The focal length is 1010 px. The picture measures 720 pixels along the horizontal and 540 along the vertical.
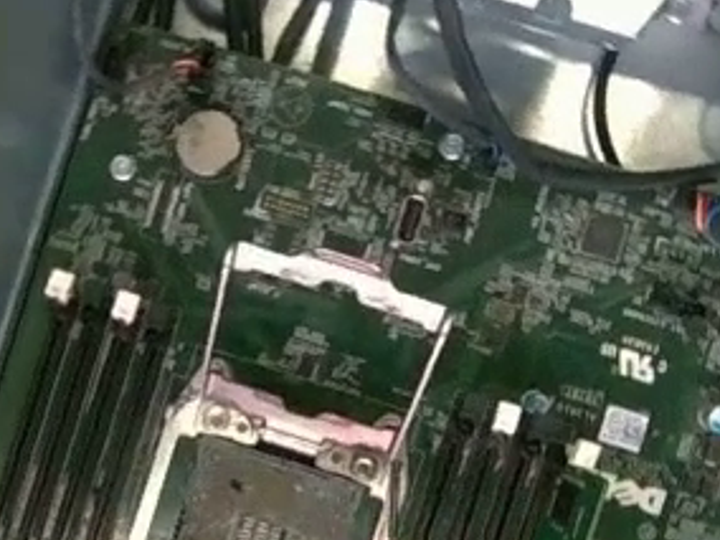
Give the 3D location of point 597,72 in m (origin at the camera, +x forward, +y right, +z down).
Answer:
(0.326, 0.074, -0.062)

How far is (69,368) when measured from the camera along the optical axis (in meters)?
0.301

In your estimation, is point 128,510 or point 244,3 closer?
point 128,510

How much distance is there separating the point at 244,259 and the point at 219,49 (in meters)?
0.066

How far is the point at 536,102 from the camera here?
326 millimetres

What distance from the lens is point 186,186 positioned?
307 millimetres

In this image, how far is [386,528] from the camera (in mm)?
300

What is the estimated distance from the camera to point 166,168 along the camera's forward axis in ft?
1.008

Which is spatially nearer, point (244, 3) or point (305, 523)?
point (305, 523)

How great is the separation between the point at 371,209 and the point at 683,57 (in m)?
0.112

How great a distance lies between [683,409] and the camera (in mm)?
307

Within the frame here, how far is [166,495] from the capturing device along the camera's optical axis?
11.76 inches

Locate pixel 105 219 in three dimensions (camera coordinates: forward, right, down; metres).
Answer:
(0.306, -0.079, -0.016)

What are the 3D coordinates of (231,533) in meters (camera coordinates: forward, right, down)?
(0.296, -0.038, 0.079)

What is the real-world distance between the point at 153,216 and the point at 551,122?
12.8cm

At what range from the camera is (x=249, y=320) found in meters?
0.305

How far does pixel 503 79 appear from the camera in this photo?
326 millimetres

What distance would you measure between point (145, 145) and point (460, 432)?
0.128m

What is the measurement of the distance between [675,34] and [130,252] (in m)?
0.185

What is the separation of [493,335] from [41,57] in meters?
0.152
